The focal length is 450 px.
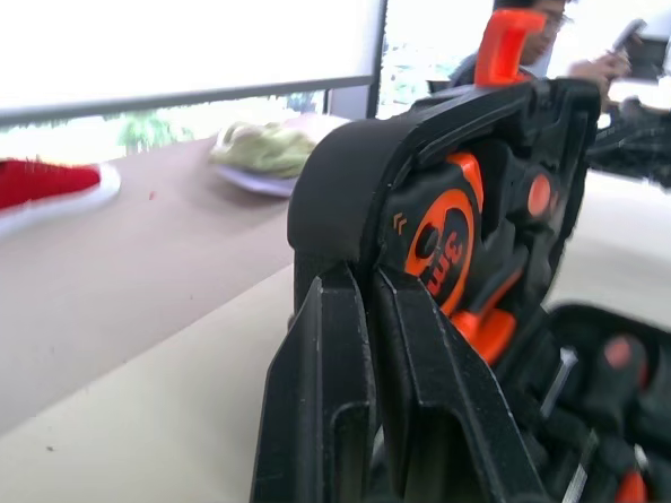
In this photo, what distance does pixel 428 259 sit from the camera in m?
0.128

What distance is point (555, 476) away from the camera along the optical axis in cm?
19.9

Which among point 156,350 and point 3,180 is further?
point 3,180

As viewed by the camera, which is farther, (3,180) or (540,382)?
(3,180)

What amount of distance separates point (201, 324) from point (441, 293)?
0.200 metres

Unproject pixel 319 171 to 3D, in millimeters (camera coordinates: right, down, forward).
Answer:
(-4, -20, 113)

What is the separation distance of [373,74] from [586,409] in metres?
1.269

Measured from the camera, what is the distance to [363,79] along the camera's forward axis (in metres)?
1.305

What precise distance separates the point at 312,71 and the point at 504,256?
1018 millimetres

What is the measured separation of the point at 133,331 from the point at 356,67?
114.2 centimetres

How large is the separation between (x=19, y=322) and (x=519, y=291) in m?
0.304

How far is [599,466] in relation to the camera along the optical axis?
0.205m

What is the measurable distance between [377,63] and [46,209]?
3.730 feet

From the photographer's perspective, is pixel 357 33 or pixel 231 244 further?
pixel 357 33

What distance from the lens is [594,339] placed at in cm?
29.0

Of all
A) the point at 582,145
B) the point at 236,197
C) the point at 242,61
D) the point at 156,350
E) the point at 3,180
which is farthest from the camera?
the point at 242,61

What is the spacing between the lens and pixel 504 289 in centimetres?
20.4

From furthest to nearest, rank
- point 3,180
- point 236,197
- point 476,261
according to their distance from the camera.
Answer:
point 236,197
point 3,180
point 476,261

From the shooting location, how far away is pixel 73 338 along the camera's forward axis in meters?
0.275

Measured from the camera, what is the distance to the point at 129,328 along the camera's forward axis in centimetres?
28.9

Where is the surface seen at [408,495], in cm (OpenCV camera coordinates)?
(1.1, 3.7, 6.7)

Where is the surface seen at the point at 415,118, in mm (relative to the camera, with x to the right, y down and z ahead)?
(20, -34, 115)

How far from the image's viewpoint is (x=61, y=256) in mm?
366
